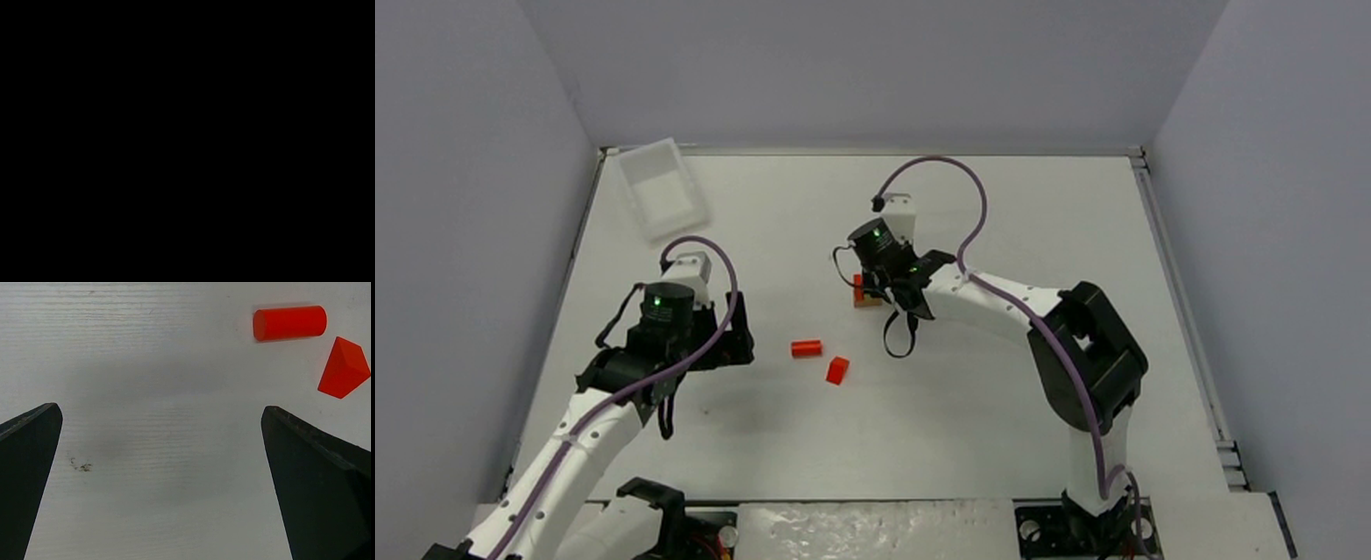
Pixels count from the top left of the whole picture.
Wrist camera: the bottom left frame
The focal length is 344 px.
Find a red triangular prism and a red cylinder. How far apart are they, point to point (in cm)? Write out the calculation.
Red triangular prism: pixel (344, 369), depth ≈ 26.4 cm
Red cylinder: pixel (290, 323), depth ≈ 25.1 cm
Gap across the image ≈ 5.7 cm
Depth gap = 26.4 − 25.1 = 1.3 cm
Total distance = √(gap across the image² + depth gap²) = √(5.7² + 1.3²) = 5.8 cm
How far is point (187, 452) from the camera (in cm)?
26.9
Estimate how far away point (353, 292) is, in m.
0.283
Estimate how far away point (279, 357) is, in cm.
27.6
